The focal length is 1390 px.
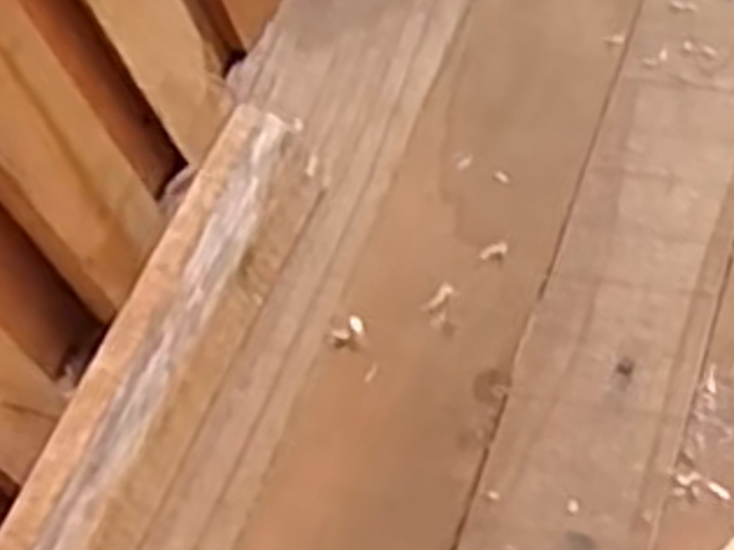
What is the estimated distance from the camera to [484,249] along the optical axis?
0.698 meters

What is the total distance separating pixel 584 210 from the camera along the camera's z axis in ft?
2.292

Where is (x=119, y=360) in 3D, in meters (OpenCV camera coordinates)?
(-0.104, 0.038, 0.652)

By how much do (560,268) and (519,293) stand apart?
2.5 cm

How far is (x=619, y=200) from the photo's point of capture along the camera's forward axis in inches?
27.41

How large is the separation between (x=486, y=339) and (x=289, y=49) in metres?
0.232

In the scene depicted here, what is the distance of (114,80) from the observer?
2.319 feet

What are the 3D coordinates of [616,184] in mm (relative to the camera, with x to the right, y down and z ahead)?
(126, -46, 702)

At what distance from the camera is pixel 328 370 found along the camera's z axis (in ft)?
2.240

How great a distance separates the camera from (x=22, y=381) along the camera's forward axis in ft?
2.188

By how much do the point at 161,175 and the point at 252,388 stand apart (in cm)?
13.6

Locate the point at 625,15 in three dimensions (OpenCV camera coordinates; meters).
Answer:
(0.142, -0.145, 0.763)

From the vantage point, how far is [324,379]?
0.680 meters

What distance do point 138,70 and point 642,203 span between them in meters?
0.252

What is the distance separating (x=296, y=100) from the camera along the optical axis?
78.4cm

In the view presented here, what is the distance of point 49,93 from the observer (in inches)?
25.51
